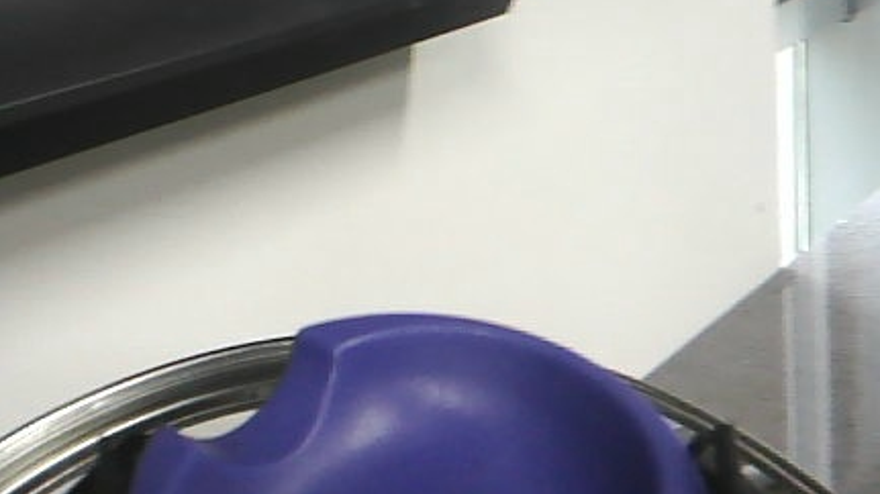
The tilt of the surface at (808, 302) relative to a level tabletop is 0 deg.
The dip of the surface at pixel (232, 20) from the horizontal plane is 55 deg.
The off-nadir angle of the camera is 67 deg.
